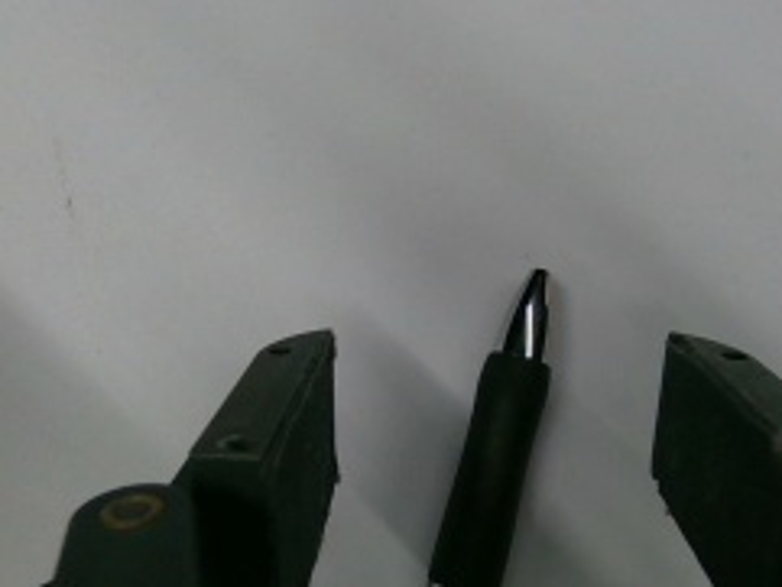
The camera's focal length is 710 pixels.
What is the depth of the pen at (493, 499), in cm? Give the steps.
Physical size ≈ 1.1 cm
Opposite edges: (452, 489), (518, 506)
Apparent size = √((518 - 452)² + (506 - 489)²) = 68 px
Depth = focal length × physical size / apparent size = 710 × 1.1 / 68 = 11.5 cm
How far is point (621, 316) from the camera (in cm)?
12.9
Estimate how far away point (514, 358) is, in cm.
11.8
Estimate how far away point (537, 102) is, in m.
0.137
